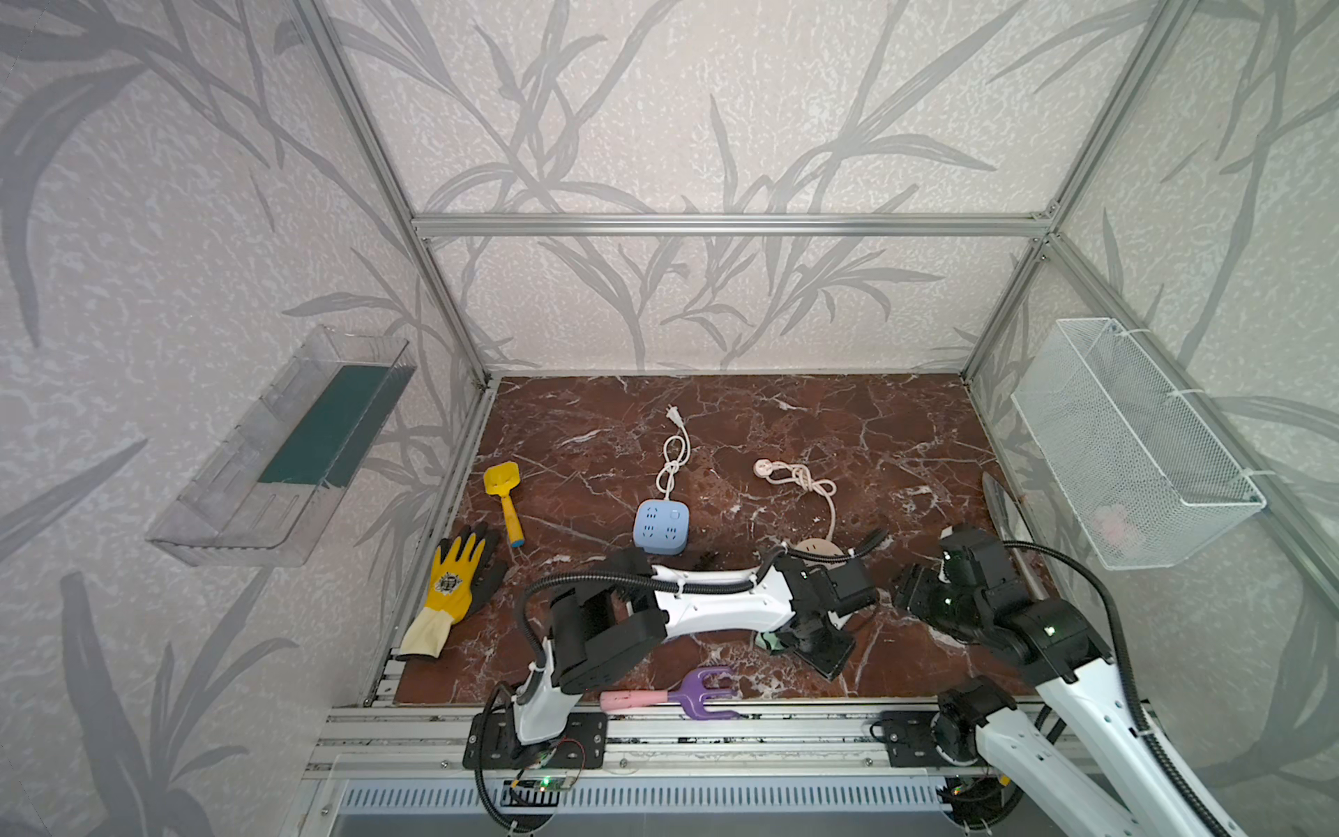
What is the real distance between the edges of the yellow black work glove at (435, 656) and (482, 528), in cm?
21.6
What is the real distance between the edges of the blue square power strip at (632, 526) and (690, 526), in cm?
10.8
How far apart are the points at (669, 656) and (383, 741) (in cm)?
43.5
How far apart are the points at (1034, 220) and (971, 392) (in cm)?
44.2
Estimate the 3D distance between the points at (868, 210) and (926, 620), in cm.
72.8
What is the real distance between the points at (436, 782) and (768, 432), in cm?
82.2
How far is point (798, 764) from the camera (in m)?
0.740
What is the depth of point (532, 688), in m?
0.576
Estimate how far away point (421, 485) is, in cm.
103.8
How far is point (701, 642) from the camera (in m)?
0.845
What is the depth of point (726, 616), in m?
0.530
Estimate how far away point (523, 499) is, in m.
1.022
